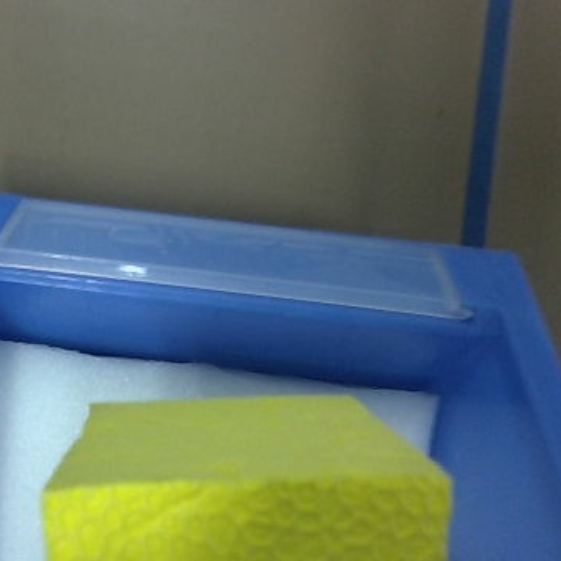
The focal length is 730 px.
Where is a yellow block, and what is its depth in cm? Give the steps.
Pixel: (249, 541)
Endpoints: (46, 535), (447, 535)
Size in the image = 447 - 46 = 401 px
True size ~ 6.3 cm
Distance = focal length * true size / size in the image = 730 * 6.3 / 401 = 11.5 cm
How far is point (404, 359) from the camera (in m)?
0.254
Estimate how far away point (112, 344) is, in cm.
27.2
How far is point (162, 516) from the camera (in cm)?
11.5
